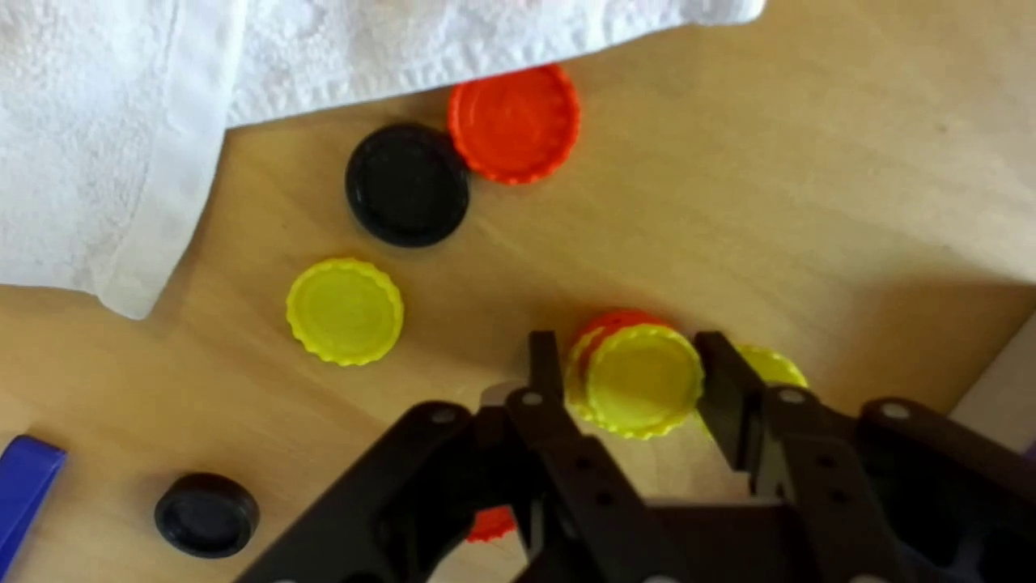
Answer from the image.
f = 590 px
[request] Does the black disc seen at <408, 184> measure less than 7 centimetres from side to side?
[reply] yep
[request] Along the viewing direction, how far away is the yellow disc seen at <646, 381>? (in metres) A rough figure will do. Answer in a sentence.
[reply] From the lens, the yellow disc seen at <646, 381> is about 0.16 metres away.
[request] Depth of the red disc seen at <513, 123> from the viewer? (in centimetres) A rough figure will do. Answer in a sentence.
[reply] In this image, the depth of the red disc seen at <513, 123> is roughly 14 centimetres.
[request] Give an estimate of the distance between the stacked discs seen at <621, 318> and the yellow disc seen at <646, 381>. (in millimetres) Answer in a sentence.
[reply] The straight-line distance between the stacked discs seen at <621, 318> and the yellow disc seen at <646, 381> is 19 millimetres.
